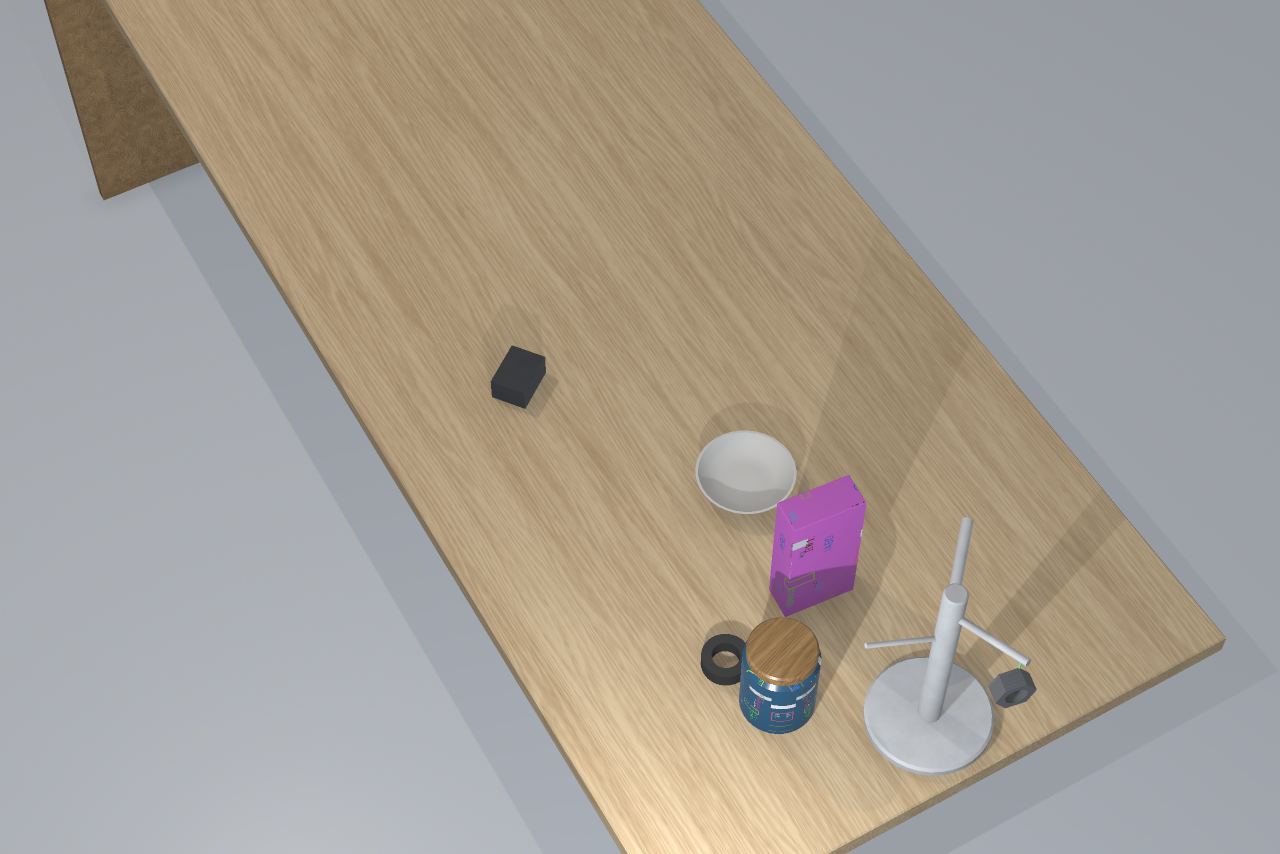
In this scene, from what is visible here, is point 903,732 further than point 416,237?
No

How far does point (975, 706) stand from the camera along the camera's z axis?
2.464 m

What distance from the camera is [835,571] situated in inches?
98.89

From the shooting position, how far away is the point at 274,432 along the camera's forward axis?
3.675m

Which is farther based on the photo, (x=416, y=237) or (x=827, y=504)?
(x=416, y=237)

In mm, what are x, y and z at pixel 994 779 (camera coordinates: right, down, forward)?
(523, 520, 3317)

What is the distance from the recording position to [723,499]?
263.0 cm

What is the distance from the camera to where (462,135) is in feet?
9.743

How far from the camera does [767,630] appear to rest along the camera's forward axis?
239.6 centimetres

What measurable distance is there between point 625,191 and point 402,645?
90.0 centimetres

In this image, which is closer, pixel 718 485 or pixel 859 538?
pixel 859 538

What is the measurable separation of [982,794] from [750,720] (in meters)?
0.956

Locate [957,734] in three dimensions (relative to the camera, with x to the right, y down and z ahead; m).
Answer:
(0.345, 0.334, 2.444)

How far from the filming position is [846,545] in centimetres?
247.5

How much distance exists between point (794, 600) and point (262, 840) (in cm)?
110.5

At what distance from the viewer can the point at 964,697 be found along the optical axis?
2.471m

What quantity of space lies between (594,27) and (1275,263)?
4.714ft
